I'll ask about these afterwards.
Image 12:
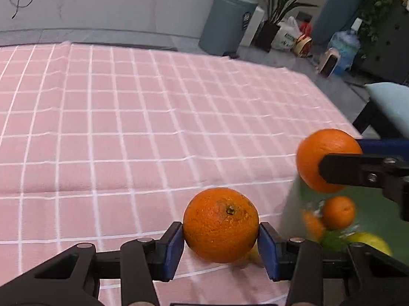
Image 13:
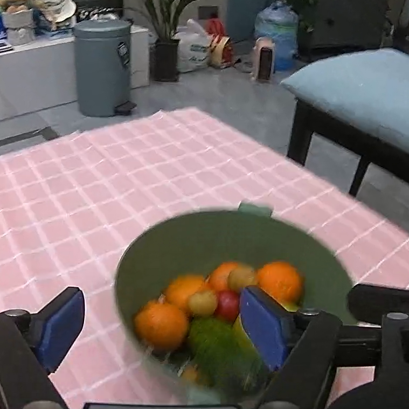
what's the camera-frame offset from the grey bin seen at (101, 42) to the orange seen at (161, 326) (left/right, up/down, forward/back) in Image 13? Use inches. 9.9 inches right; 29.2 inches down; 48.9 inches back
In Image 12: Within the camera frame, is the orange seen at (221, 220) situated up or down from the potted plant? down
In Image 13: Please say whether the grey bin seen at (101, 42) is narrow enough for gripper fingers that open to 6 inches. no
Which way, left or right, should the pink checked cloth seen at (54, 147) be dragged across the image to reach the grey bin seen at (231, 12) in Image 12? right
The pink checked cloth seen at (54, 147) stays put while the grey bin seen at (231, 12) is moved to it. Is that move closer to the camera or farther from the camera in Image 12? closer
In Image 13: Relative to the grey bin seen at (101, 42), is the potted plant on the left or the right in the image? right
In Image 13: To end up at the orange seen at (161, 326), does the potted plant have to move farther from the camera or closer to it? closer
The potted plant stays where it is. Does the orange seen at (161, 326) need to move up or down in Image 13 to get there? up
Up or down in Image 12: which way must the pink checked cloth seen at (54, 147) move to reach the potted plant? up
